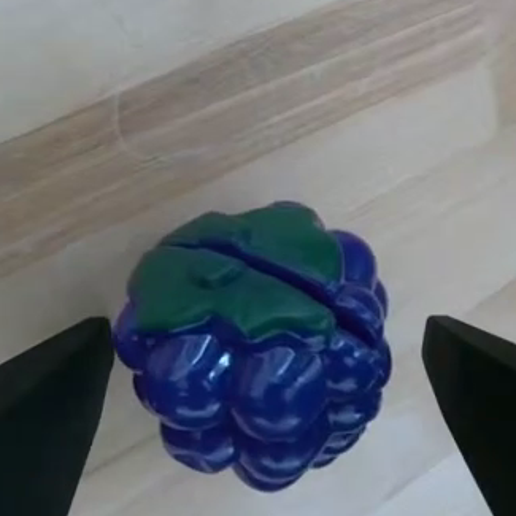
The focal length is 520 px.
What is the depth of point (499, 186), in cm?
14.4
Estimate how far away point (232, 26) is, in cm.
10.5
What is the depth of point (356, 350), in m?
0.09
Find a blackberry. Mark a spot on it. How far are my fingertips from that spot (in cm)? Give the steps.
Where the fingertips would meet: at (271, 344), depth: about 11.0 cm
Blackberry: at (251, 361), depth: about 8.1 cm
Ahead = object depth - fingertip depth = 8.1 - 11.0 = -2.9 cm
Right of the fingertips: about -0.6 cm
Down from the fingertips: about -0.2 cm
Total distance = sqrt(ahead^2 + right^2 + down^2) = sqrt((-2.9)^2 + (-0.6)^2 + (-0.2)^2) = 3.0 cm
